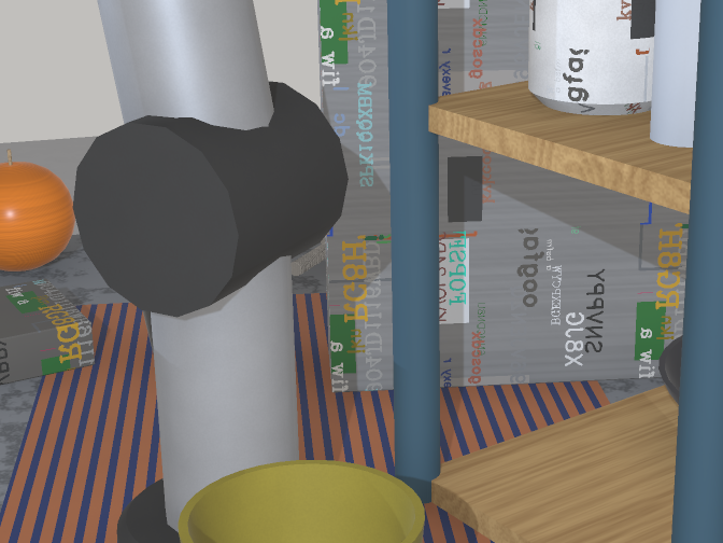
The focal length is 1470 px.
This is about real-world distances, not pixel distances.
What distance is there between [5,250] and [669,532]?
20.17 inches

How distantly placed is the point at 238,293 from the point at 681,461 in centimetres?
17.1

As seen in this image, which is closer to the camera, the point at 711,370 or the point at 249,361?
the point at 711,370

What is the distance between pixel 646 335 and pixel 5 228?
0.42 metres

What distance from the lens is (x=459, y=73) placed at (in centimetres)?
73.8

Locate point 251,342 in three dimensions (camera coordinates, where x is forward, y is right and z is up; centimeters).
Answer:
(55.2, -4.1, -2.6)

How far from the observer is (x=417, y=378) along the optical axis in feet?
2.14

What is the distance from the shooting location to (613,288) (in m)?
0.78

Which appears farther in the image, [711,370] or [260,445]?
[260,445]

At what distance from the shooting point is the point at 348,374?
79.0 cm

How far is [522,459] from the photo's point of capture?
0.69 metres

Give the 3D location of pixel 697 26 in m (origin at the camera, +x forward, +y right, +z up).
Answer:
(0.526, 0.121, 0.088)

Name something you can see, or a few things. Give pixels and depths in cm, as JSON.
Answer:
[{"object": "box", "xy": [8, 334], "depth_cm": 81.2}]

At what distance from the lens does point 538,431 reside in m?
0.72

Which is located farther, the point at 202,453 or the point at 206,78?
the point at 202,453

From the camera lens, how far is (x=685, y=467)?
1.685 feet

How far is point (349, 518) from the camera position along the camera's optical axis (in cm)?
49.1

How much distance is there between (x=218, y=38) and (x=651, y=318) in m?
0.35
